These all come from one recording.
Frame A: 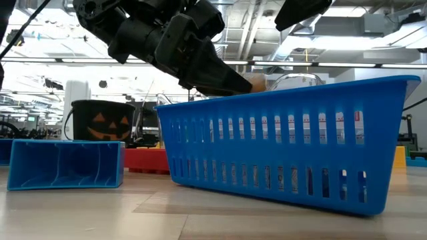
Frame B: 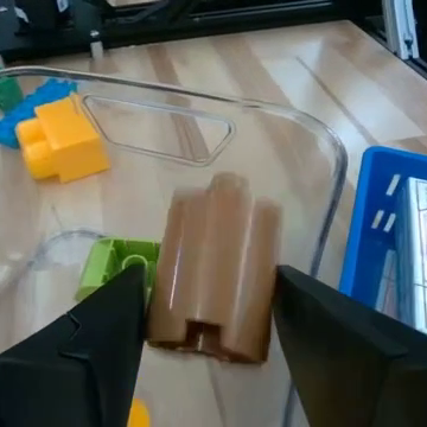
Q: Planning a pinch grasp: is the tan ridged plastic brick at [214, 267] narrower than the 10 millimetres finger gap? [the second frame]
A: nope
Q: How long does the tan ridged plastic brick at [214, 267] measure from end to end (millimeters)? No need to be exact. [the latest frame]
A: 44 millimetres
